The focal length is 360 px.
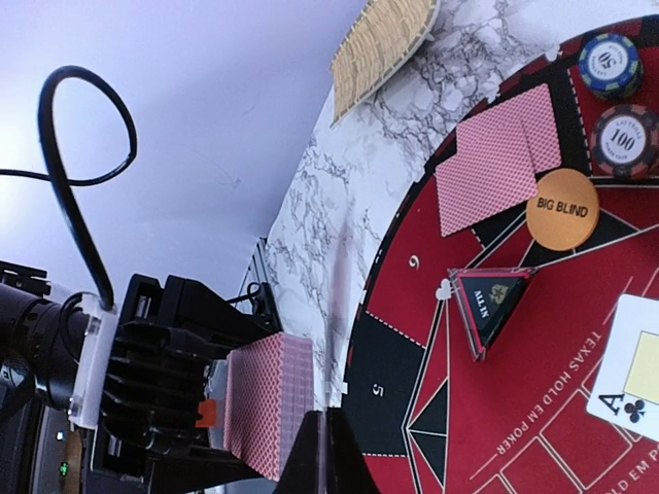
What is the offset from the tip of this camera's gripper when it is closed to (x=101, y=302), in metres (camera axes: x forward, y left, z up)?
(0.004, 0.071, 0.033)

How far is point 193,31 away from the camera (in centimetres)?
44.5

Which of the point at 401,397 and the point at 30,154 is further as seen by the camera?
the point at 30,154

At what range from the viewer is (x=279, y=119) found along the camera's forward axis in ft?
1.875

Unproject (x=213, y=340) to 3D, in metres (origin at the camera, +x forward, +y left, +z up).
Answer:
(0.184, 0.059, -0.052)

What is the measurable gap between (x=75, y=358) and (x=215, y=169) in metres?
0.504

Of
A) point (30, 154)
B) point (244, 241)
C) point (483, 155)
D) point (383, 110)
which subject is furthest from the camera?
point (244, 241)

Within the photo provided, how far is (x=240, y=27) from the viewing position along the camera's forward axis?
1.513 feet

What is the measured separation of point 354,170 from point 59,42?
0.493 meters

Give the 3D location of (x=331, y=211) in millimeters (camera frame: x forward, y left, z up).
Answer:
(447, -12, 41)

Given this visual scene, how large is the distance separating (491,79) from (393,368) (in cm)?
24.9

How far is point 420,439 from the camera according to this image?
23.3cm

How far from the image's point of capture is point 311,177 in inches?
20.77

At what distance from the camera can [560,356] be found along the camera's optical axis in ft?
0.516

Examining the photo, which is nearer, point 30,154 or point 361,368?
point 361,368

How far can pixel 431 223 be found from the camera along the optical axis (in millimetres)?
277

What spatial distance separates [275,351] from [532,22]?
288mm

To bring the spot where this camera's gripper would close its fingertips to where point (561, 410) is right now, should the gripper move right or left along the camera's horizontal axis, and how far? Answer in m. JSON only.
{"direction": "right", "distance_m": 0.129}

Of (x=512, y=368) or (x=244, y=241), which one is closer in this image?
(x=512, y=368)

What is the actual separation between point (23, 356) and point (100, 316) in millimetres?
91

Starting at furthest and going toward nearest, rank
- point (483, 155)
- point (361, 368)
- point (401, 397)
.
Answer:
1. point (361, 368)
2. point (401, 397)
3. point (483, 155)

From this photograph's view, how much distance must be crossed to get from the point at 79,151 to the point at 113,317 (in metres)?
0.562

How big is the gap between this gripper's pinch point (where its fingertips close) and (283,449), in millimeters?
44

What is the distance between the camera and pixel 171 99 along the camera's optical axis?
0.499m

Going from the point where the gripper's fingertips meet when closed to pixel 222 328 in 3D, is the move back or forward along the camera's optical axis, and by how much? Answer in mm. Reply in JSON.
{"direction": "forward", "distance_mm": 76}

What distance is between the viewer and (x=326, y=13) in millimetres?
478

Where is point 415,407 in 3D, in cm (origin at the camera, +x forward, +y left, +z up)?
(24.8, -7.2, -12.5)
